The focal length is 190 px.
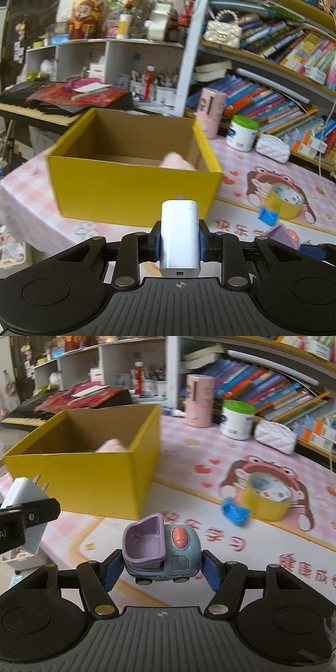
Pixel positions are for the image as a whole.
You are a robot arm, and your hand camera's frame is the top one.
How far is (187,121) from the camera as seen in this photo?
42.3 cm

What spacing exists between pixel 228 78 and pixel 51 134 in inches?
44.25

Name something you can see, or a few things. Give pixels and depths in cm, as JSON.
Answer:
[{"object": "charger", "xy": [180, 238], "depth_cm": 11.3}, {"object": "jar", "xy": [243, 133], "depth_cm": 58.0}, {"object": "box", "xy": [134, 186], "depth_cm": 25.2}]

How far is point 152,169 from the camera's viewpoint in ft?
0.781

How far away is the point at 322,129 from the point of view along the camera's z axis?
23.75 inches

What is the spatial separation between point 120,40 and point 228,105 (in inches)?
22.49

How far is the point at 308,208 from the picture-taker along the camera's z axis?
40.8 centimetres

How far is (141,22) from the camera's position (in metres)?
0.709

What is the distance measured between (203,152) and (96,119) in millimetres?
254

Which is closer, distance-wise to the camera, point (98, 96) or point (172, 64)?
point (98, 96)

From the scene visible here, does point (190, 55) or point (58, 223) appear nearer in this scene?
point (58, 223)

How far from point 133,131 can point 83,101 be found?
33.9 centimetres

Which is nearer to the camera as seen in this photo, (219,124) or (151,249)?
(151,249)

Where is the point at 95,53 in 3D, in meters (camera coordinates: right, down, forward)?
(-0.477, -0.737, 1.029)

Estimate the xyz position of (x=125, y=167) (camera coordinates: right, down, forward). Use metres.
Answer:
(-0.052, -0.001, 0.235)

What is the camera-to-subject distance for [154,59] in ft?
3.088

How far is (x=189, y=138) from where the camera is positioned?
1.463 ft

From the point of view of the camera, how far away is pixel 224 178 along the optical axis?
46.0cm
